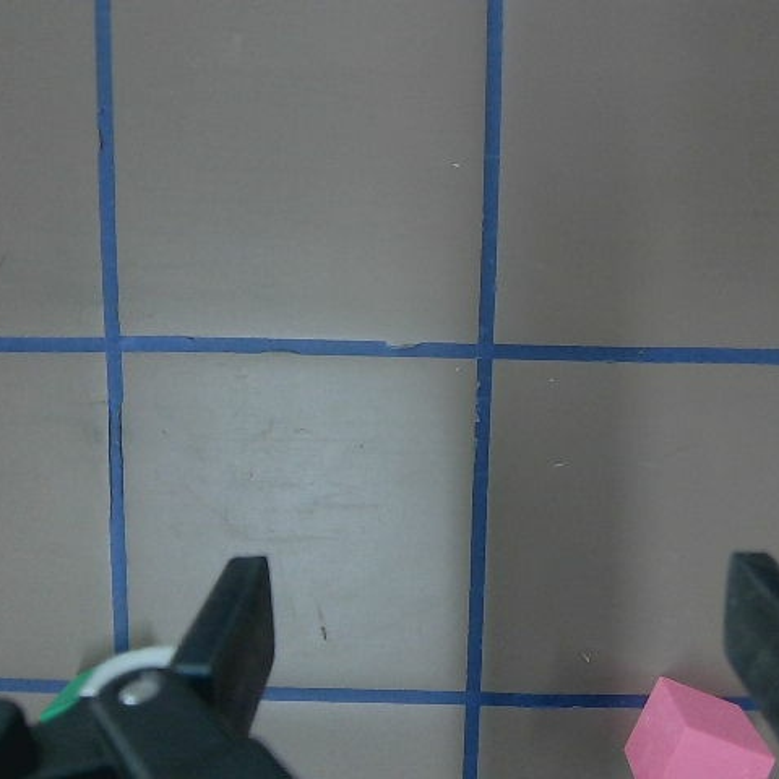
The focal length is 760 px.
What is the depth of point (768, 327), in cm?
47.8
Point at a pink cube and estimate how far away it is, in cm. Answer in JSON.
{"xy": [700, 737], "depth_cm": 44.9}
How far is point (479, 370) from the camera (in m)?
0.482
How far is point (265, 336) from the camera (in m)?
0.480
